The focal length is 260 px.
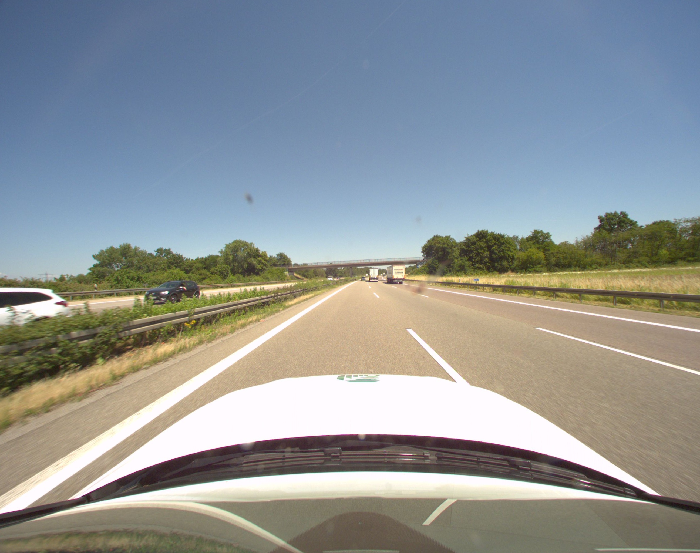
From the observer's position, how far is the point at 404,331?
7184 millimetres

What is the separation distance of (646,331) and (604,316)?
2870mm

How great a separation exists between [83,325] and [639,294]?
18980mm

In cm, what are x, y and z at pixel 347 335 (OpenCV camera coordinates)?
(-20, 156, 683)

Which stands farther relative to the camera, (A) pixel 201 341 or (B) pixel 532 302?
(B) pixel 532 302

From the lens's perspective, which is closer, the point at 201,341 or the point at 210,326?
the point at 201,341

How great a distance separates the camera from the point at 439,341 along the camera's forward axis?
622 centimetres

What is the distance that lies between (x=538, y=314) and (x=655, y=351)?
5.02 meters

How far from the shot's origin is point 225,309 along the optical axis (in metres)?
9.45

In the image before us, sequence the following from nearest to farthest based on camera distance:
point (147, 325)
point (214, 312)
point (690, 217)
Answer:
point (147, 325) < point (214, 312) < point (690, 217)

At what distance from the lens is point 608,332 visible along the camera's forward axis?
22.4 ft

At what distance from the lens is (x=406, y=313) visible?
10591 millimetres

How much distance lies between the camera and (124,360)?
4.76 m

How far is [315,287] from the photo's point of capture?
1134 inches

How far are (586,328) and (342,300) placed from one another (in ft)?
39.4

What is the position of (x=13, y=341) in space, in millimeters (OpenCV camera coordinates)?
(-4770, 924, 3658)

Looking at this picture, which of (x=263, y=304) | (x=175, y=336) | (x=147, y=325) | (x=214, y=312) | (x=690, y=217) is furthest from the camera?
(x=690, y=217)

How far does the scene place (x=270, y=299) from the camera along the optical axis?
1428cm

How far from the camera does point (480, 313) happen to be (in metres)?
10.6

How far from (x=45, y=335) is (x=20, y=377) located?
0.61 metres

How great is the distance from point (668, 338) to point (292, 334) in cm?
903

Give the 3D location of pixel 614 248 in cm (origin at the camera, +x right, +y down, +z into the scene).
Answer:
(7815, -786, 7887)
